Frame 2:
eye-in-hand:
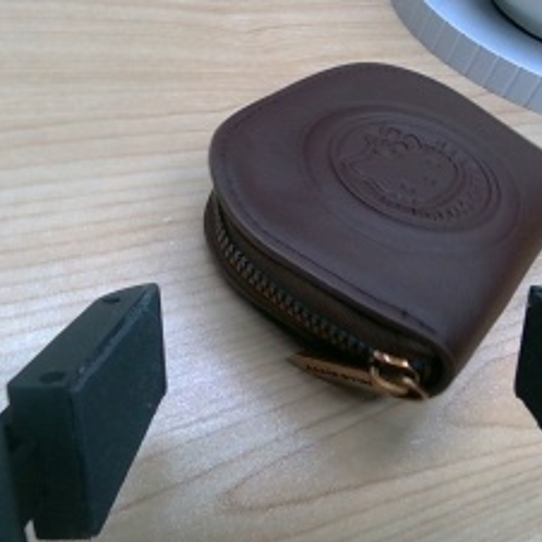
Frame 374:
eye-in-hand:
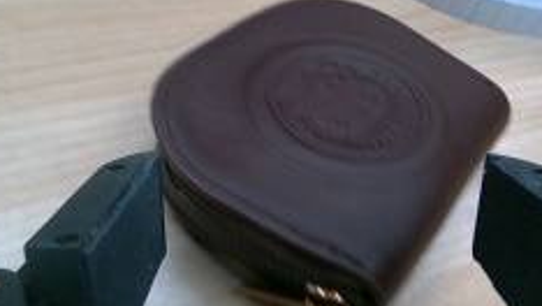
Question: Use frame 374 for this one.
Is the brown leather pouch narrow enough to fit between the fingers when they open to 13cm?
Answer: yep

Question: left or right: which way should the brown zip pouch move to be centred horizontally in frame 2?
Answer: left

